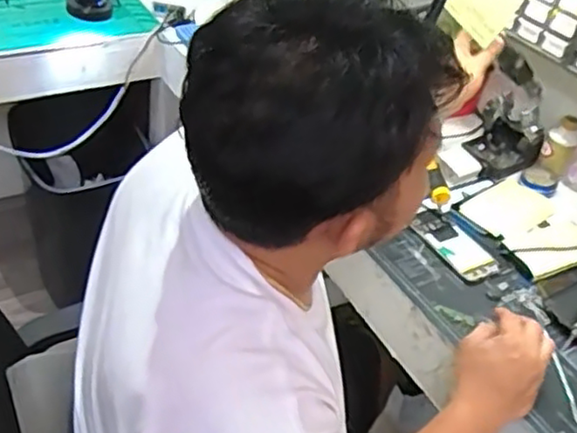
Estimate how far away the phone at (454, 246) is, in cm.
103.7
